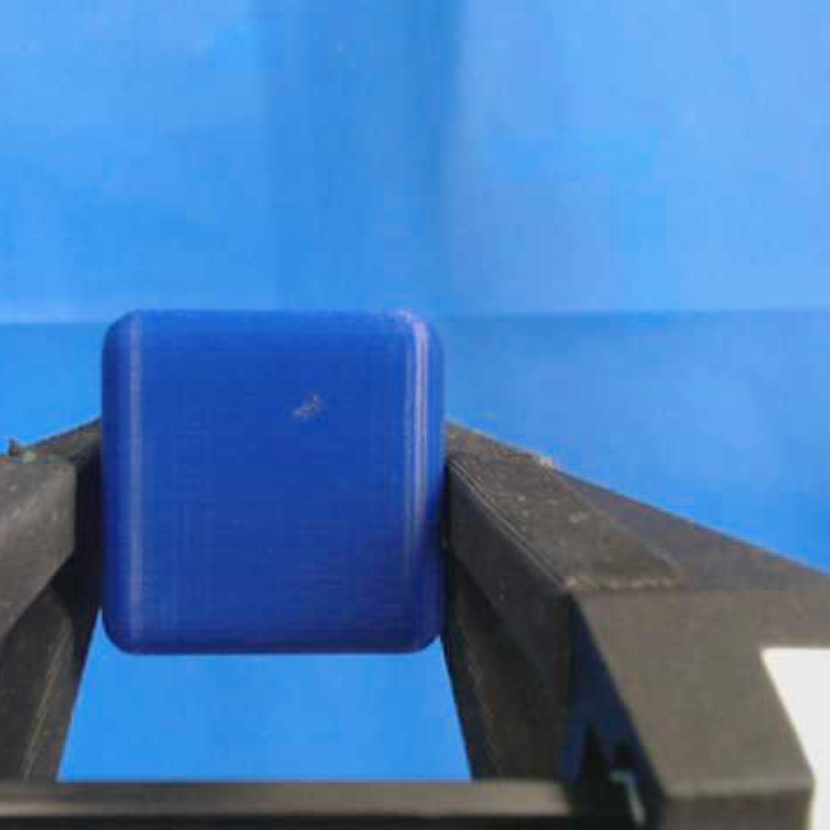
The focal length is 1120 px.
**Question:** Jaw opening for the blue block seen at x=272, y=483 in centimetres? Leave out the unit.
**Answer:** 4.2

